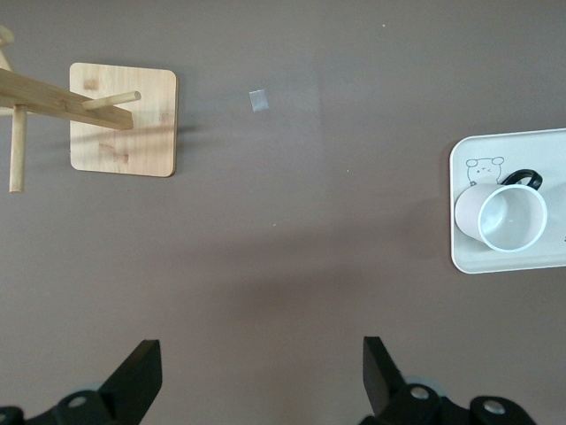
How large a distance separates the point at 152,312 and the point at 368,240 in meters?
0.38

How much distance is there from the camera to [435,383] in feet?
1.94

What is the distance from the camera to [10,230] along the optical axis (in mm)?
557

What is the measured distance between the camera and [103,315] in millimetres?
577

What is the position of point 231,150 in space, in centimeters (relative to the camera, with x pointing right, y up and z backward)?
(-8.5, 10.2, -53.5)

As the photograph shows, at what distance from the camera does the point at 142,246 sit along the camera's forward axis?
1.834 feet

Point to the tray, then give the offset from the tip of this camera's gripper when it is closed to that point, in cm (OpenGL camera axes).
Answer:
(462, 159), offset (28.6, 15.1, -36.9)

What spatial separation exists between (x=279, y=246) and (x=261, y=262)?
3.9 centimetres

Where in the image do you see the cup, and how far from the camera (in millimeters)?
[508, 217], 547 millimeters

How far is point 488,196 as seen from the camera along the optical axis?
47.3cm

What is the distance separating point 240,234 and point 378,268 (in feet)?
0.76

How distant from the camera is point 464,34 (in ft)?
1.67

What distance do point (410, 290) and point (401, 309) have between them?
3.5 cm

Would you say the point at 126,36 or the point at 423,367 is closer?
the point at 126,36

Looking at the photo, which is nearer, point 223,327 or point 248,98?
point 248,98

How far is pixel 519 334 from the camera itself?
1.892 feet

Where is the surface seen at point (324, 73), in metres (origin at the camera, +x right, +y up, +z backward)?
(0.058, 0.217, -0.518)

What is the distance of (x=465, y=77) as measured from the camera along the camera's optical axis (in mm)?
517
